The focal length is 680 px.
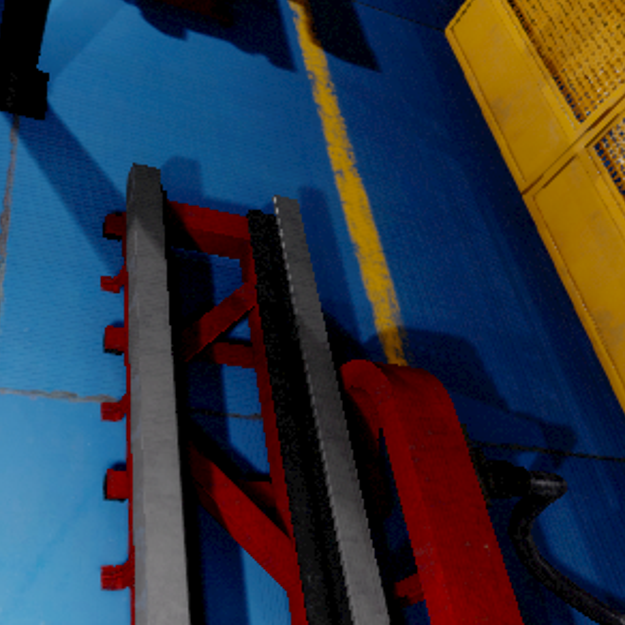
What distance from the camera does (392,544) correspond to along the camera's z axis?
2957 mm

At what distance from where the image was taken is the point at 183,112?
157 inches

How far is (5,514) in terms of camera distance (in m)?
2.20

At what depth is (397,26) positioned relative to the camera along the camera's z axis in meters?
5.99

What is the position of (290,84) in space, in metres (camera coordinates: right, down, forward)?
(-0.19, -1.52, 4.71)

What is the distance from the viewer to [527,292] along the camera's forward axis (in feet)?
14.9

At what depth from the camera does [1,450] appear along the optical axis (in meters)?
2.32

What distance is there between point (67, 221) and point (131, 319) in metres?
0.82

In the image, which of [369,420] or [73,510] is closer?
[73,510]

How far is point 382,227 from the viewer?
4239 millimetres

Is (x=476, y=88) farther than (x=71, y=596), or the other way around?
(x=476, y=88)

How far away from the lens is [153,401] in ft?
7.61

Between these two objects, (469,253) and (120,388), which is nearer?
(120,388)

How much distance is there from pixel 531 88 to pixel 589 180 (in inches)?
38.4

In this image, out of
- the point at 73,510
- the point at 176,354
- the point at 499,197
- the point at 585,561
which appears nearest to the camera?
the point at 73,510

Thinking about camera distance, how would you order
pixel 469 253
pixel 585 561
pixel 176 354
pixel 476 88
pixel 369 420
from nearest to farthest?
pixel 176 354 < pixel 369 420 < pixel 585 561 < pixel 469 253 < pixel 476 88

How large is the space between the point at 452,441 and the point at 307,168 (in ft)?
7.19

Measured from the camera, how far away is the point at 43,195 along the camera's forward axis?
10.2 ft

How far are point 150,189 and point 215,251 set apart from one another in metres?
0.51

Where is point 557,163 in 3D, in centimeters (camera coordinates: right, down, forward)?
(156, -98, 502)

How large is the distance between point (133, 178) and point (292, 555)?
168cm

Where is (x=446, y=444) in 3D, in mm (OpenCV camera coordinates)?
(449, 474, 2571)

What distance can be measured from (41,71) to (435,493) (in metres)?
2.89
